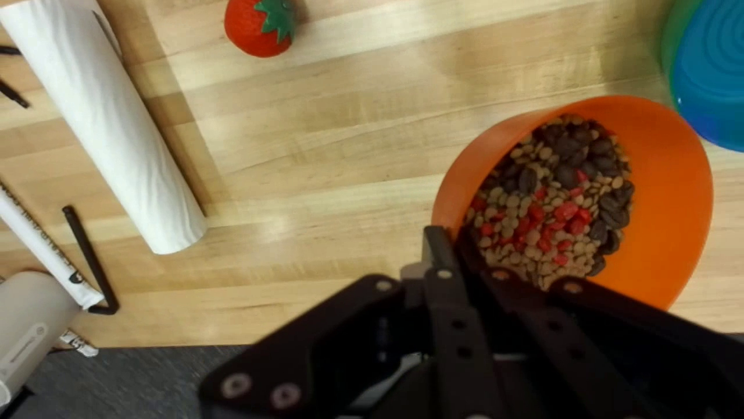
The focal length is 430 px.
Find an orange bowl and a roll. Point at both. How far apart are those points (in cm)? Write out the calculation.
Orange bowl: at (668, 203), depth ≈ 19.5 cm
Roll: at (104, 122), depth ≈ 30.6 cm
Difference across the image ≈ 33.3 cm
Depth difference = 30.6 - 19.5 = 11.1 cm
Straight-line distance = sqrt(difference across the image^2 + depth difference^2) = sqrt(33.3^2 + 11.1^2) = 35.1 cm
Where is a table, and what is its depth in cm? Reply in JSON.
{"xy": [325, 145], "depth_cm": 34.6}
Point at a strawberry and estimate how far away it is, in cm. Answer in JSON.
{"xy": [256, 26], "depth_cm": 25.8}
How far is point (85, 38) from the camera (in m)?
0.286
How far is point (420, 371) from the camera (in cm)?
9.1
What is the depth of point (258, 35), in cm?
26.1
